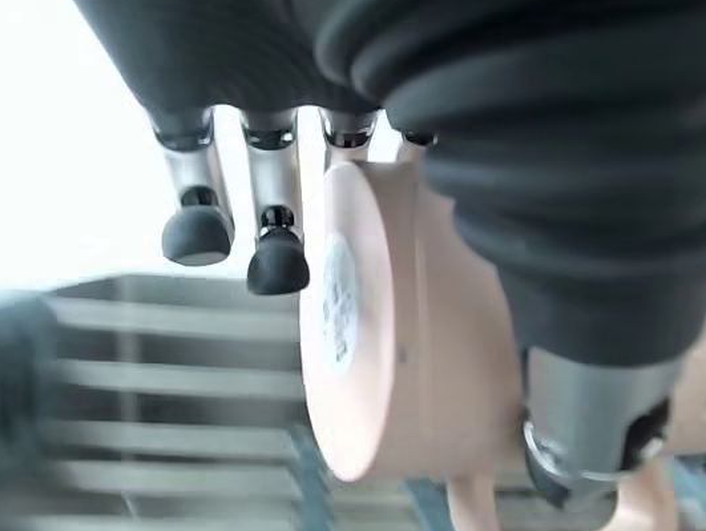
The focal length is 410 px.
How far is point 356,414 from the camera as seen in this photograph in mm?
115

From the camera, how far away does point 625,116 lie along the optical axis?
0.05 m

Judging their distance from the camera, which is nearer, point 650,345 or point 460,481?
point 650,345

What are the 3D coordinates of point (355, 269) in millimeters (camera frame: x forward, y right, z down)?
(116, 1, 1)

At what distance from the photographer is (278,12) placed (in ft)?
0.23

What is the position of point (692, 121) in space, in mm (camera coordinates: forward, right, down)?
(52, 41, -17)

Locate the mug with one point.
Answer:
(400,337)

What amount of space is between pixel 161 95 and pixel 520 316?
8.2cm

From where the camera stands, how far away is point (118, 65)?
0.08m

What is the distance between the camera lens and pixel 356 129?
11.8cm

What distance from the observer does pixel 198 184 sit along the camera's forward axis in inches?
4.84

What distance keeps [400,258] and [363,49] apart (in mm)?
48

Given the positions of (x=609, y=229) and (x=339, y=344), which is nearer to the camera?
(x=609, y=229)

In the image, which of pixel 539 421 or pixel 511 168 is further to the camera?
pixel 539 421

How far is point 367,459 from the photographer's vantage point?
10.7 cm

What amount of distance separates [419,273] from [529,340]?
0.099 ft

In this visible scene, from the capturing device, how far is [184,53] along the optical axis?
0.246 ft
